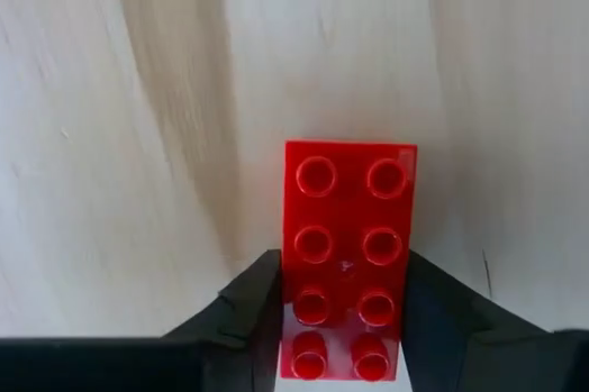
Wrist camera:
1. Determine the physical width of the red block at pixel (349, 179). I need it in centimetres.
3.0 centimetres
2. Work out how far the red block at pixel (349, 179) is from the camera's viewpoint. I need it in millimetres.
85 millimetres
